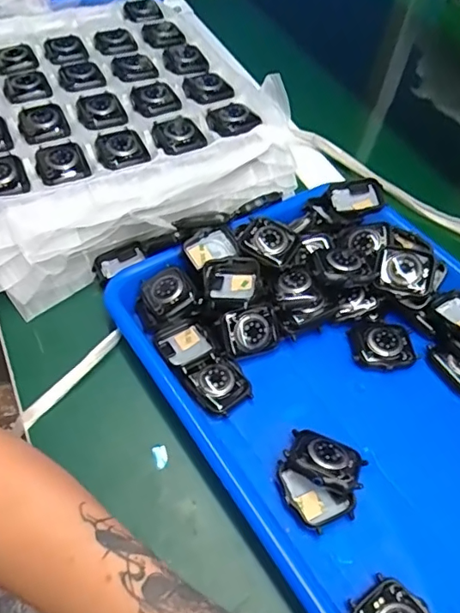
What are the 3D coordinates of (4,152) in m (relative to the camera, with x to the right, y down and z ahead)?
(-0.178, -0.121, 0.407)

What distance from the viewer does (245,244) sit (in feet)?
1.297

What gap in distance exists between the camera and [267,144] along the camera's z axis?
1.428 feet

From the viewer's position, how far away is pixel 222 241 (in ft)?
1.341

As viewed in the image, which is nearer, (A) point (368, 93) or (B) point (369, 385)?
(B) point (369, 385)

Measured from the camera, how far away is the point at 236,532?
11.59 inches

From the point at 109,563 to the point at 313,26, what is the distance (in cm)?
101.5

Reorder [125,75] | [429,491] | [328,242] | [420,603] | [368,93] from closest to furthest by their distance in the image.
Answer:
1. [420,603]
2. [429,491]
3. [328,242]
4. [125,75]
5. [368,93]

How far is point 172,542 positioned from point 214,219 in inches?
9.24

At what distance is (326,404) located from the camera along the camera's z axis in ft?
1.165

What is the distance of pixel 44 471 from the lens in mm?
264

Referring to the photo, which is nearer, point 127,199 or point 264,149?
point 127,199

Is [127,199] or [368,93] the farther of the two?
[368,93]

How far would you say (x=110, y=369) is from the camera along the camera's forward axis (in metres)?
0.367

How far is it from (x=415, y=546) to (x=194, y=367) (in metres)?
0.178

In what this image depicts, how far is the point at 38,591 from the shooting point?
0.764ft

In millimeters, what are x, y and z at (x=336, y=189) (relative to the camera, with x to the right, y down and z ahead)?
(90, -99, 453)

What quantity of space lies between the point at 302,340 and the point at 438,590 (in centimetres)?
17.7

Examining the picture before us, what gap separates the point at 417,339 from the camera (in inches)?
15.16

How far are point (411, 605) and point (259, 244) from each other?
0.252 meters

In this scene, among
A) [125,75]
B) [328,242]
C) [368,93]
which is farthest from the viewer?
[368,93]

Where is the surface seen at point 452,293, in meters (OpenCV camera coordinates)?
(0.166, -0.009, 0.394)

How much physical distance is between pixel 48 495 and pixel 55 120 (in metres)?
0.318
